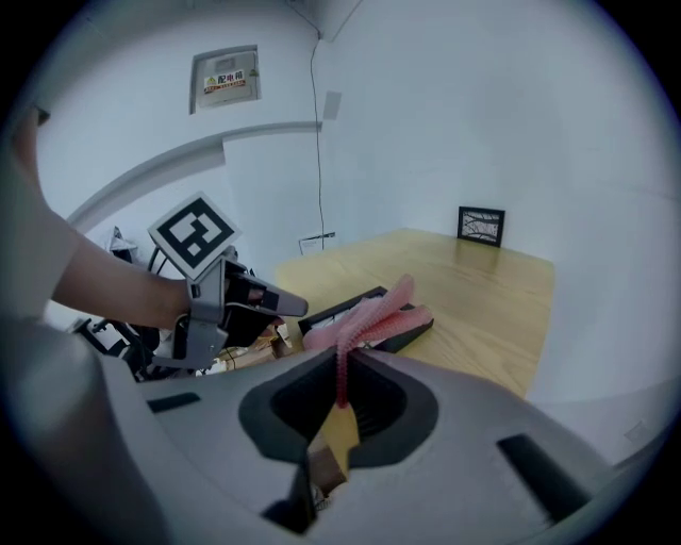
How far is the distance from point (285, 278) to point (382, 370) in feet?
1.209

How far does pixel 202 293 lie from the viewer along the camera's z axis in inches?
4.04

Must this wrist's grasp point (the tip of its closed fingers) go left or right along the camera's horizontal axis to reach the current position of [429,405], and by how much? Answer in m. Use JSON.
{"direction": "right", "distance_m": 0.038}

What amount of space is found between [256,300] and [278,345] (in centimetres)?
112.2

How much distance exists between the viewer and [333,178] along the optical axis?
41.70 inches

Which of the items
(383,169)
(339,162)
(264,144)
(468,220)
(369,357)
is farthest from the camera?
(339,162)

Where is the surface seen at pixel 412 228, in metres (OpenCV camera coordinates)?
(0.316, -0.180, 0.671)

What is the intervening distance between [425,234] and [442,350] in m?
0.511

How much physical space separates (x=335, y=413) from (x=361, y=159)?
1035mm

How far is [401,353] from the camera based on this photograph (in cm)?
15.9

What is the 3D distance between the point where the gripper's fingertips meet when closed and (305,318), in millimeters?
129

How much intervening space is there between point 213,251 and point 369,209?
893 millimetres

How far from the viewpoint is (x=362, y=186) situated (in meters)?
0.891

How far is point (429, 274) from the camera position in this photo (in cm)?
30.6

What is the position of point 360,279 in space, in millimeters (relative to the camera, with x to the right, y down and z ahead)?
(39, 23, 331)

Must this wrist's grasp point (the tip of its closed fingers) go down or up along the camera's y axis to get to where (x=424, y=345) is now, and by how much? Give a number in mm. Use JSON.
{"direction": "down", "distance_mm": 36}

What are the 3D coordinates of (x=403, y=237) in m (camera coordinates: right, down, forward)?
(0.231, -0.114, 0.567)

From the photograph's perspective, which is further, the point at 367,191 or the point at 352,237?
the point at 352,237

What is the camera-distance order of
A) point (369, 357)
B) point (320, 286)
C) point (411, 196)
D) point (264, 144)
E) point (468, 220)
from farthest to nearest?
1. point (264, 144)
2. point (411, 196)
3. point (468, 220)
4. point (320, 286)
5. point (369, 357)

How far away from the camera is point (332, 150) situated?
3.229 feet

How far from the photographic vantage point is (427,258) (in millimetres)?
376

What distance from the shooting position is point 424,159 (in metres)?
0.495

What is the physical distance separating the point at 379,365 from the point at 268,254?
1.118m

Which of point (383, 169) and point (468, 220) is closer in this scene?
point (468, 220)

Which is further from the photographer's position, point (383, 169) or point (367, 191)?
point (367, 191)

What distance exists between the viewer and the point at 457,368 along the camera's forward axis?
0.416ft

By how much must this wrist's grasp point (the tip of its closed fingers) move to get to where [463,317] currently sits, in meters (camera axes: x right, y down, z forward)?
(0.175, 0.015, 0.079)
